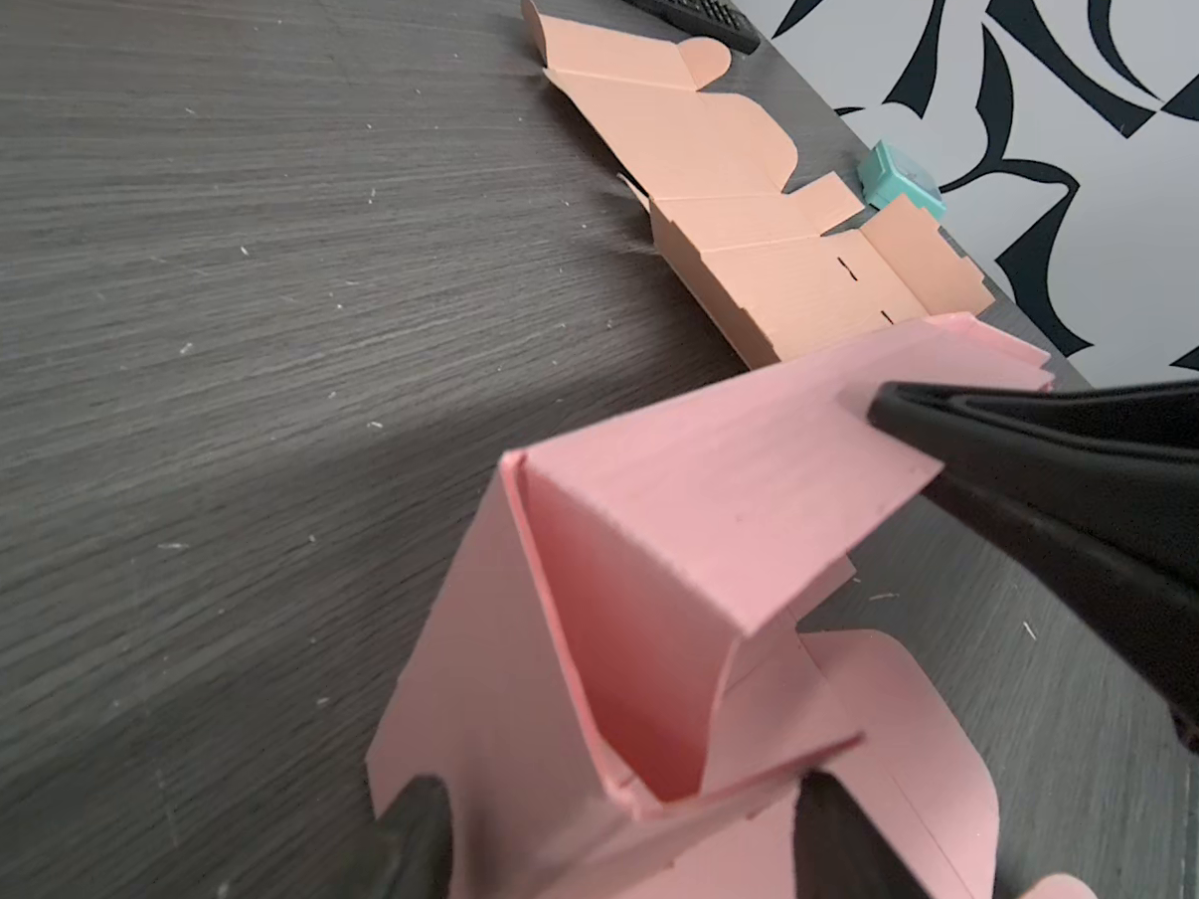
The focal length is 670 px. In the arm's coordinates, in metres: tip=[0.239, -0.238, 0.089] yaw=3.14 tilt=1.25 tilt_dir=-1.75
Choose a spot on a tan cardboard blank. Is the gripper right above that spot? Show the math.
Tan cardboard blank: pixel (793, 290)
Going straight down, the gripper lands at: (610, 821)
Offset right in the picture: about 0.156 m
Offset up in the picture: about 0.290 m
Picture right, in the arm's axes = (cos(yaw), sin(yaw)) = (cos(3.14), sin(3.14)) = (-1.000, 0.002)
Picture up, in the arm's axes = (-sin(yaw), cos(yaw)) = (-0.002, -1.000)
Move = offset right * picture right + offset up * picture up = 0.156 * (-1.000, 0.002) + 0.290 * (-0.002, -1.000) = (-0.157, -0.290) m
New position = tip + move = (0.239, -0.238) + (-0.157, -0.290) = (0.082, -0.528) m
Length of the move = sqrt((-0.157)^2 + (-0.290)^2) = 0.330 m
Lined up (within 0.02 m)? 0.330 >= 0.02, so no
